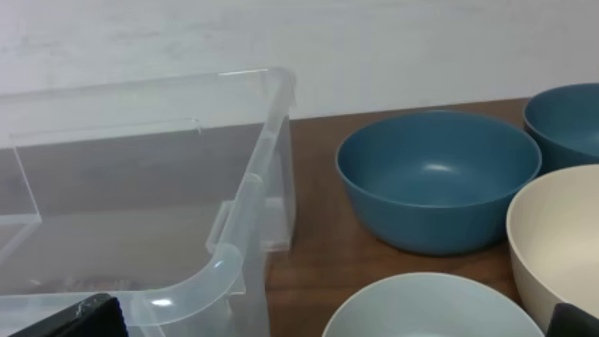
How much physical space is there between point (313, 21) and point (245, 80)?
7.71 inches

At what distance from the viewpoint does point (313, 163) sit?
504mm

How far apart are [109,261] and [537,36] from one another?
21.67 inches

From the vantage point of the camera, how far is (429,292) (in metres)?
0.262

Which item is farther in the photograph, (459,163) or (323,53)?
(323,53)

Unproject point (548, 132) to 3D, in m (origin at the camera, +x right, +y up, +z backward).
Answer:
(0.254, 0.037, -0.432)

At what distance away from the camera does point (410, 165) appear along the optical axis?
0.442 metres

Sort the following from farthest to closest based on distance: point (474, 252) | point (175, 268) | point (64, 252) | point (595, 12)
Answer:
point (595, 12), point (64, 252), point (175, 268), point (474, 252)

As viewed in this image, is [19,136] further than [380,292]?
Yes

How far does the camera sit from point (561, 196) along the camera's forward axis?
0.308m

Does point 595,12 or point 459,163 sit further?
point 595,12

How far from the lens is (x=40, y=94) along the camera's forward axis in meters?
0.423

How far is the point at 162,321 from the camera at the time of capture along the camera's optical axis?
0.544ft

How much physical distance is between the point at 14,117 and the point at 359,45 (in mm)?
383

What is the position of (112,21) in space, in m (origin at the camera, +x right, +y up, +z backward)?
(-0.233, 0.184, -0.567)

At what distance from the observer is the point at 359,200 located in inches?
13.55

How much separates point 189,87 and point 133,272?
0.546 ft

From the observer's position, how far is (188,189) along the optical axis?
1.467 feet

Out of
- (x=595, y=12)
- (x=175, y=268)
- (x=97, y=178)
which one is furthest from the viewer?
(x=595, y=12)

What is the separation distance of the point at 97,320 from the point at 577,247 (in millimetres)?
339

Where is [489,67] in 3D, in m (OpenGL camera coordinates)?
(0.251, 0.133, -0.564)

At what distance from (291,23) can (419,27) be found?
16.0 centimetres

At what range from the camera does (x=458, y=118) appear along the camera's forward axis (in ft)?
1.384
